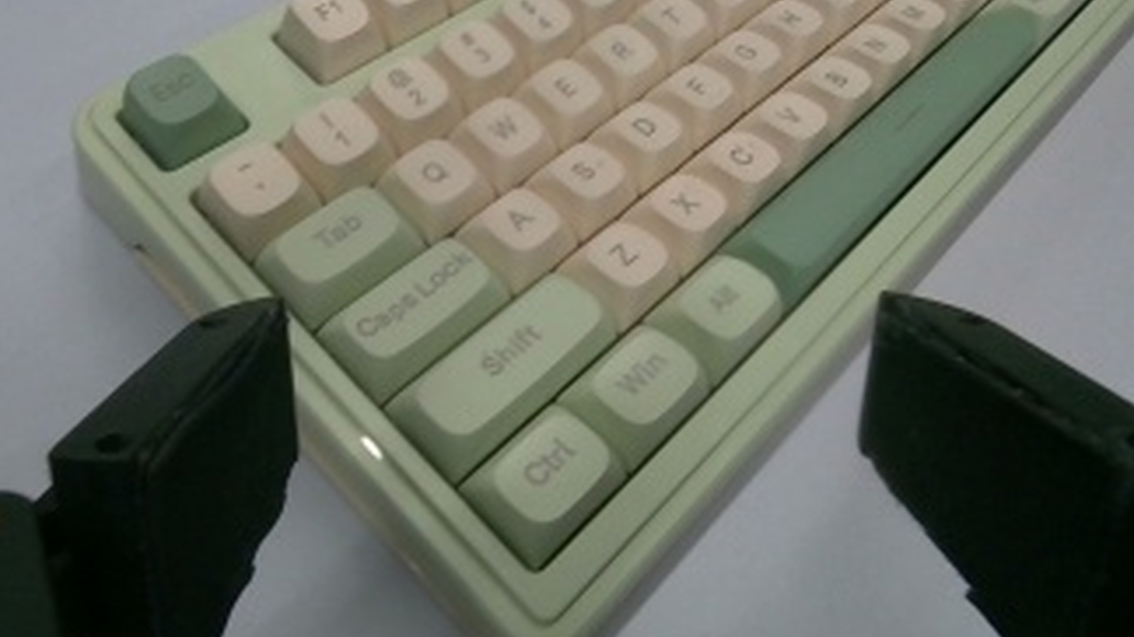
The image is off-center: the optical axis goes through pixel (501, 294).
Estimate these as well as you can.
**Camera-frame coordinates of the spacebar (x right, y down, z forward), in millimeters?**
[63, -15, 153]

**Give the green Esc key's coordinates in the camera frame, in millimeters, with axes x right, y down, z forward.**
[-62, -34, 146]

